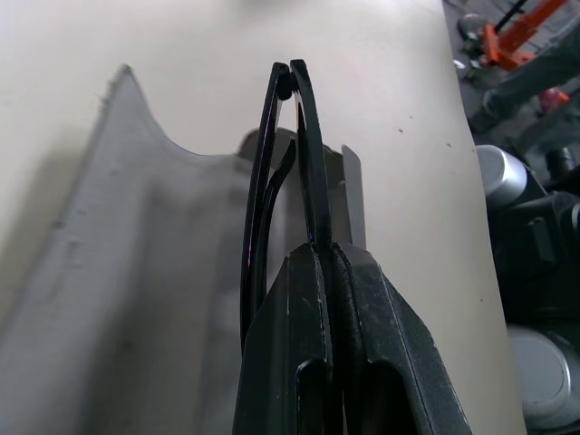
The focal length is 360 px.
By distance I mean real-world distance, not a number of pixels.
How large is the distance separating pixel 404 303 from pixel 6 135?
0.158 m

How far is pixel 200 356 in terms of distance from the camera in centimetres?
12.5

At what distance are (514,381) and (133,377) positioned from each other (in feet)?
0.568

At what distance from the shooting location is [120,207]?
139 millimetres

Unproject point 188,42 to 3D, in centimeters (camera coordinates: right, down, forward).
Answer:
(-5.7, -9.9, 19.5)

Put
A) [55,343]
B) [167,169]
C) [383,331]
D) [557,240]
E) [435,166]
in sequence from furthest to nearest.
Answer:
[557,240] → [435,166] → [167,169] → [55,343] → [383,331]

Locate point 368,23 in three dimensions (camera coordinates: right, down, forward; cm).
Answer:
(6.1, -15.6, 27.7)

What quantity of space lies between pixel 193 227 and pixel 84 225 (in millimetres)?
40

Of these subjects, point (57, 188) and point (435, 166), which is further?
point (435, 166)

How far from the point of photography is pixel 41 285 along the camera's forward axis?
11.7cm

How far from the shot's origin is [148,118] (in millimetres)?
161

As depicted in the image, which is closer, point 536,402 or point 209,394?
point 209,394

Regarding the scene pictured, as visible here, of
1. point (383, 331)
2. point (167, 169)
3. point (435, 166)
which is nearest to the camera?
point (383, 331)

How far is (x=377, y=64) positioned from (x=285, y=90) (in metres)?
0.166

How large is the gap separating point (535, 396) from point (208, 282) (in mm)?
296

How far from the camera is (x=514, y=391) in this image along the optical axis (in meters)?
0.169

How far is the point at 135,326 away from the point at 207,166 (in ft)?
0.247

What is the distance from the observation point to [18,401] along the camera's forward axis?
103 millimetres

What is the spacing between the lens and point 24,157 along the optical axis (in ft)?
0.442

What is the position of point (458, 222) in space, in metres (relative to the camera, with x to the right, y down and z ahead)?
(0.098, 0.002, 0.207)

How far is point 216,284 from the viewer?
0.139 meters

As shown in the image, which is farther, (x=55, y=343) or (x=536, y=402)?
(x=536, y=402)

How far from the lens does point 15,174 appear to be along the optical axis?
131 mm
